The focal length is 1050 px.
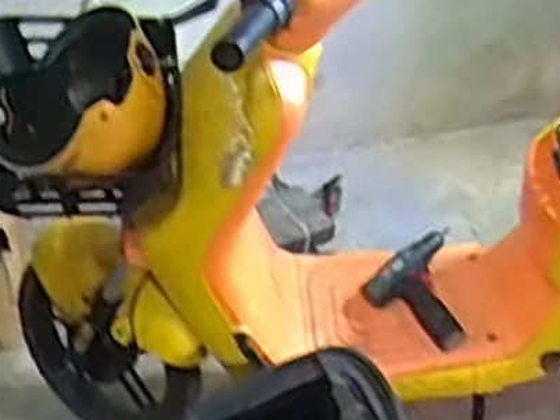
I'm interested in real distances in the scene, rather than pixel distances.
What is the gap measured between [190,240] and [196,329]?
0.708 ft

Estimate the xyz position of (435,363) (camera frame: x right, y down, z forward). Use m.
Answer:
(0.262, 0.259, 1.755)

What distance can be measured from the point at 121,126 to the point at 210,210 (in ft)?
0.57

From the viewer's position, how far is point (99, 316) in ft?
5.61

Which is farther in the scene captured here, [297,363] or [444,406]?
[444,406]

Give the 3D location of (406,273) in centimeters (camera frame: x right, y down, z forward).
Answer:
(22.2, 11.2, 182.5)

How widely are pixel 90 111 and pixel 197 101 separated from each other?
178 mm

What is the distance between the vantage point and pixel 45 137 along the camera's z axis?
4.790 ft

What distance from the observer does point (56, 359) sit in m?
1.97

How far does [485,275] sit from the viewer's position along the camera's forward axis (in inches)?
72.33

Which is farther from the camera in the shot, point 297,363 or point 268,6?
point 297,363

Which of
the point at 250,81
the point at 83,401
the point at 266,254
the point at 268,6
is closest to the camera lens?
the point at 268,6

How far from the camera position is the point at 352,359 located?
158.7cm

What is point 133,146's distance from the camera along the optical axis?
1315mm

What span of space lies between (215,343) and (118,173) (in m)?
0.42

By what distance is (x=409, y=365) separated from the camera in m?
1.81

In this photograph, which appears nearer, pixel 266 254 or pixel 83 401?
pixel 266 254

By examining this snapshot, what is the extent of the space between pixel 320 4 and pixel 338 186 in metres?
1.54

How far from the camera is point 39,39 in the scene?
148.4 centimetres

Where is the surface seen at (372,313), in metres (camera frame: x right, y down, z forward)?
(0.160, 0.180, 1.814)

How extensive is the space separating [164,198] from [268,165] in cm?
15.0

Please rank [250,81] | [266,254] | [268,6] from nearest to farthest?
[268,6] < [250,81] < [266,254]

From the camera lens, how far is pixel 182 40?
60.17 inches
